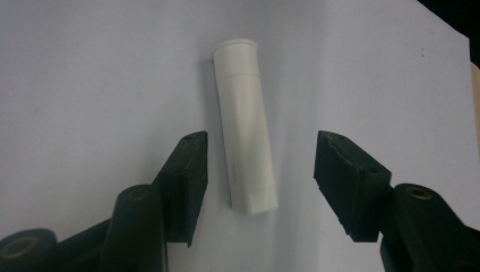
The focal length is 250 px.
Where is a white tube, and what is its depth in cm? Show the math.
Location: (243, 121)
Edge pixels: (232, 39), (256, 213)
Apparent size = sqrt((256 - 232)^2 + (213 - 39)^2) = 176 px
Real size: about 8.7 cm
Distance from the camera = focal length * real size / apparent size = 250 * 8.7 / 176 = 12.4 cm
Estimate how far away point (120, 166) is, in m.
0.116
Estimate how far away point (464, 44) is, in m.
0.305
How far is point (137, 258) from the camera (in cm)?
4.7
